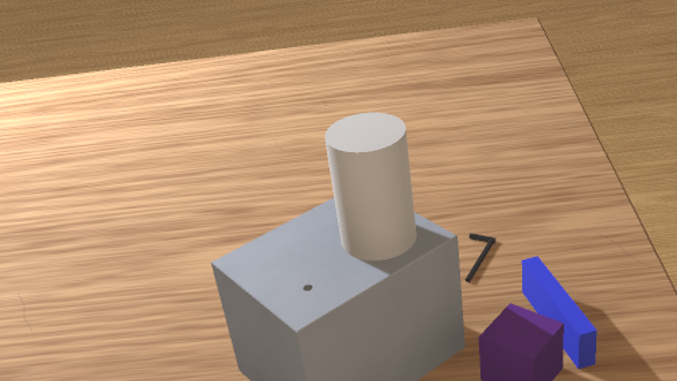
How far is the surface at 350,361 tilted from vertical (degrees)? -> 0°.
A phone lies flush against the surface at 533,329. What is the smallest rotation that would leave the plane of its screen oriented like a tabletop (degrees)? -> 0°.
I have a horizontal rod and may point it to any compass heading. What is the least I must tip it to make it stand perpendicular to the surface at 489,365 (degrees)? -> 0°.
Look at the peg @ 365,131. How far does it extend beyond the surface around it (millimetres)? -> 59 millimetres.
